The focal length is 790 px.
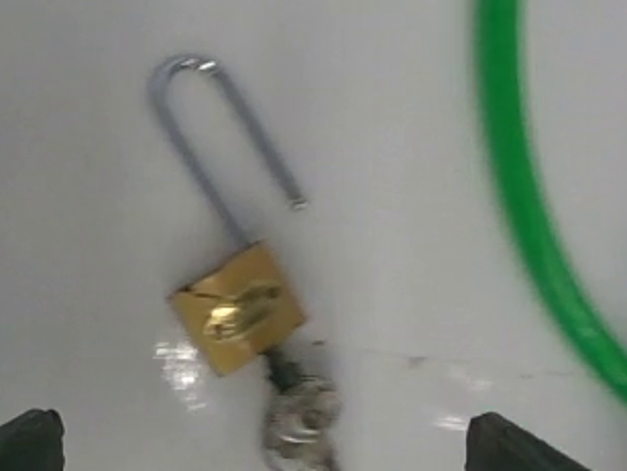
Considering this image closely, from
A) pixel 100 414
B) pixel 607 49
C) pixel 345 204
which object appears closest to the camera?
pixel 100 414

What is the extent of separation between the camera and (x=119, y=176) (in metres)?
0.213

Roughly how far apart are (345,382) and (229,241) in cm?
5.2

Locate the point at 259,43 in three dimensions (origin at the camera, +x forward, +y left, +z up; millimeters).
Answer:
(227, 15, 52)

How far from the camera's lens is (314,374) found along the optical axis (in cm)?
22.4

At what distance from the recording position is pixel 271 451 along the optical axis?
0.219 meters

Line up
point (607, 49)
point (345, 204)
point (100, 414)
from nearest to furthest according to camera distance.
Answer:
point (100, 414)
point (345, 204)
point (607, 49)

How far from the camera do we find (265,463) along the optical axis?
21.8cm

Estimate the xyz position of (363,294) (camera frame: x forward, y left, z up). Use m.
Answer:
(0.230, -0.014, -0.017)

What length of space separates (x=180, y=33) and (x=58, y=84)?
0.117 ft

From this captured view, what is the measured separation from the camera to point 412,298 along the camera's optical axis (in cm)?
23.4

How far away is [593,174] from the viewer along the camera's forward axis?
25.3 cm

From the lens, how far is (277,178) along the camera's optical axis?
0.225 m

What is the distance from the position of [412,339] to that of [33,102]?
123 millimetres

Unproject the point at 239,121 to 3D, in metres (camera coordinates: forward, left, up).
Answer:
(0.223, 0.021, 0.031)

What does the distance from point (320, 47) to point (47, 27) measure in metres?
0.074

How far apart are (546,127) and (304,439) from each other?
0.392 ft

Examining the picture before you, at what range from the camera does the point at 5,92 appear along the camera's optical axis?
20.7 cm

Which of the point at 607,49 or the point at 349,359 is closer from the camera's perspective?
the point at 349,359

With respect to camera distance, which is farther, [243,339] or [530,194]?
[530,194]

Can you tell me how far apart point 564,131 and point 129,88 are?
0.131 metres

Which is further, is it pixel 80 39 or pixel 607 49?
pixel 607 49

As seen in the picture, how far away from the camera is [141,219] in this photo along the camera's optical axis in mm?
214
